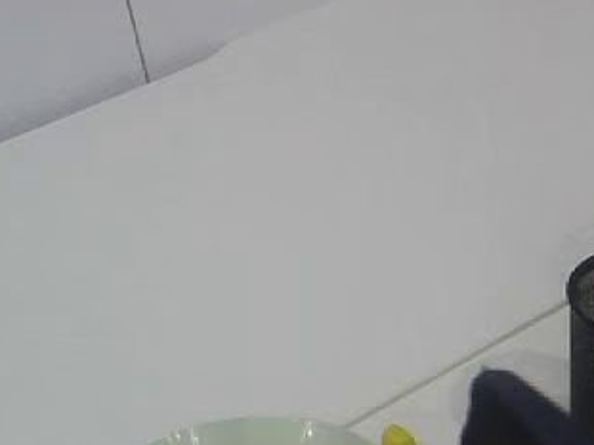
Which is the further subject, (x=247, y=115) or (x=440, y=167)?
(x=247, y=115)

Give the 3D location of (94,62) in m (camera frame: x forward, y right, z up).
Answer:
(1.029, -0.226, 0.180)

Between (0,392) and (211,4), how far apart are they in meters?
0.578

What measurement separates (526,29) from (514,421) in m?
0.973

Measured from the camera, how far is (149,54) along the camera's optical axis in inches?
41.93

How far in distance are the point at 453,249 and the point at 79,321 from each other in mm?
290

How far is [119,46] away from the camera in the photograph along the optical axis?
3.402ft

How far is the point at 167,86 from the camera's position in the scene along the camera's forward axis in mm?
1034

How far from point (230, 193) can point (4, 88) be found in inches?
12.60

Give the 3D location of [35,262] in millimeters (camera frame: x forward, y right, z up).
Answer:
(781, -222, -34)

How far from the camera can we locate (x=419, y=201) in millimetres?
788

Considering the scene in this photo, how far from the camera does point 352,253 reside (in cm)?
74.0

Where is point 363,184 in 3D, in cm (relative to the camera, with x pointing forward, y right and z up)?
(81.9, 5.7, 3.3)

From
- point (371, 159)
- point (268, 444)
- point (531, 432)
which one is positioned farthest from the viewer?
point (371, 159)

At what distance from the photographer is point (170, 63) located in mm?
1085

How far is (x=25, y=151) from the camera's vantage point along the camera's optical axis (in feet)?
3.126

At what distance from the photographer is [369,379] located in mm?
627

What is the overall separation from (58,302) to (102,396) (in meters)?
0.121

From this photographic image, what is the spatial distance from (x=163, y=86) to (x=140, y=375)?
46.5cm

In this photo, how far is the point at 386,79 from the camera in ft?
3.199

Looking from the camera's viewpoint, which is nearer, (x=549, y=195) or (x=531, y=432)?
(x=531, y=432)

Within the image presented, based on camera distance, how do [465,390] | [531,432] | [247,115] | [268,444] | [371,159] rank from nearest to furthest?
[531,432] < [268,444] < [465,390] < [371,159] < [247,115]
